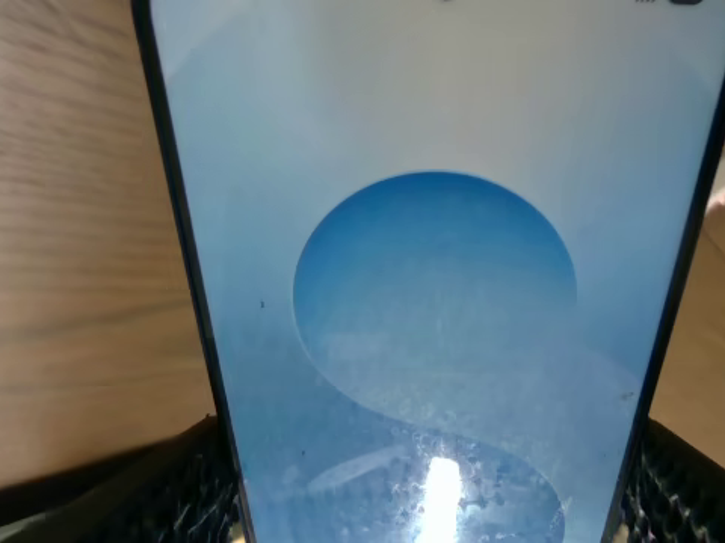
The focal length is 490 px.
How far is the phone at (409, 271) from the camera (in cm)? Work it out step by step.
Actual span ≈ 7.5 cm
Edges: (188, 271), (686, 271)
Apparent span = 686 − 188 = 498 px
Depth = focal length × actual span ÷ apparent span = 490 × 7.5 ÷ 498 = 7.4 cm
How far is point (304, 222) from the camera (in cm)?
7.0
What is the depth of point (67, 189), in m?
0.117
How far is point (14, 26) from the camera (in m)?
0.083
